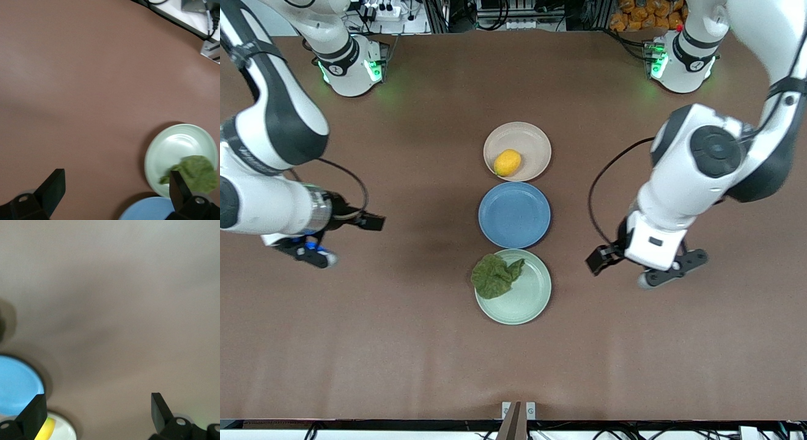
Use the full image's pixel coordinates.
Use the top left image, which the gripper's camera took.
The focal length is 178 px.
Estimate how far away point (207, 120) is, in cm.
48.5
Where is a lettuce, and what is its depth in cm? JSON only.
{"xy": [197, 171], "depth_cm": 46.3}
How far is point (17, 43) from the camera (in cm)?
38.7
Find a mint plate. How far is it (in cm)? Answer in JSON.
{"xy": [175, 145], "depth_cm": 46.4}
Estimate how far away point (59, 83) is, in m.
0.408
